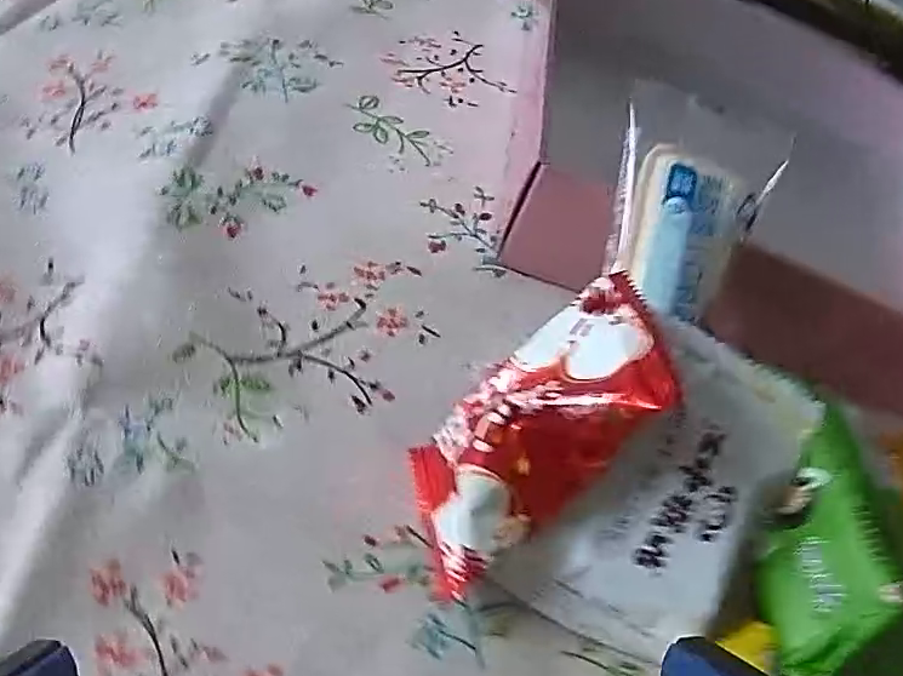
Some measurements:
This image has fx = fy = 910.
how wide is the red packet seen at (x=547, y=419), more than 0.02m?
yes
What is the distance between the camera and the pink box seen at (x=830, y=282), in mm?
251mm or so.
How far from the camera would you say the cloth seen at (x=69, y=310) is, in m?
Looks like 0.235m.
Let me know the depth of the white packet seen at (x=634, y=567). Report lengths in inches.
That's 8.1in.
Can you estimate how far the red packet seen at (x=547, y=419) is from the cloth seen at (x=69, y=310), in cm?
About 13.0cm.
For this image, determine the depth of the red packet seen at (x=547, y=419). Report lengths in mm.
About 195mm from the camera.
